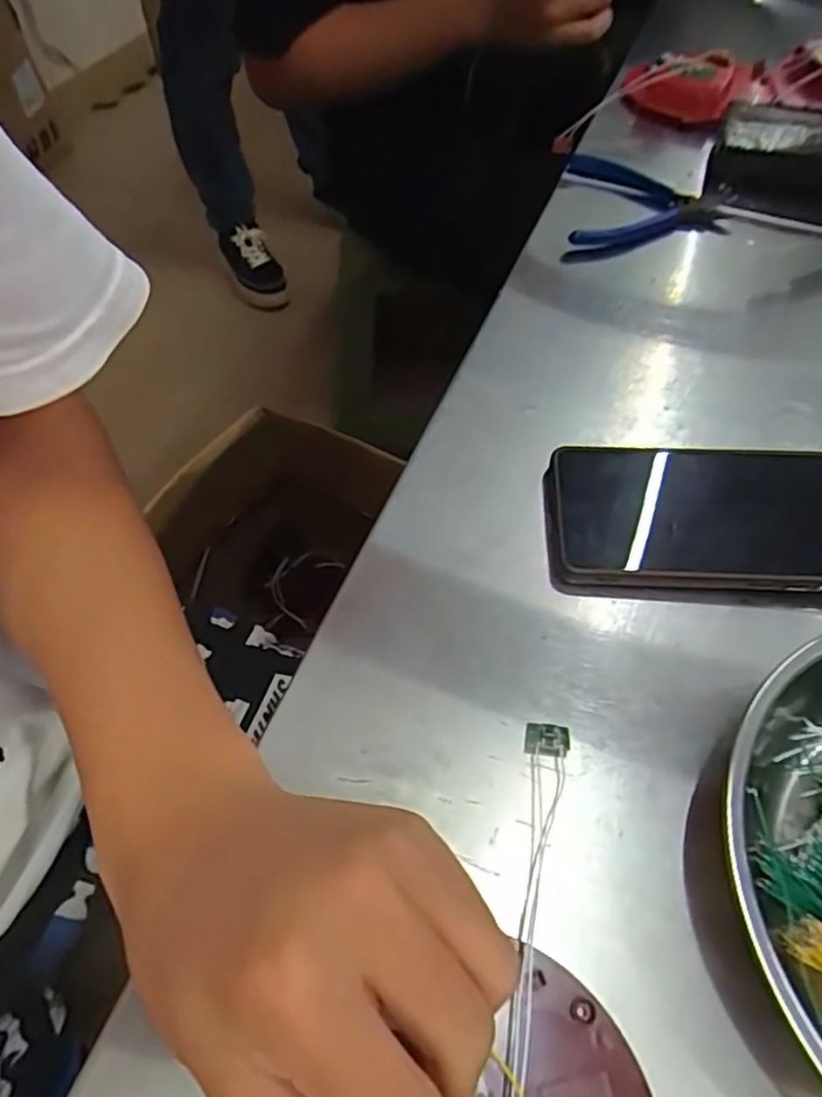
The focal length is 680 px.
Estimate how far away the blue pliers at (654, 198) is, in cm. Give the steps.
Opposite edges: (562, 259), (725, 216)
Real span across the view ≈ 11.8 cm
Apparent span = √((725 - 562)² + (259 - 216)²) = 169 px
Depth = focal length · real span / apparent span = 680 · 11.8 / 169 = 47.5 cm
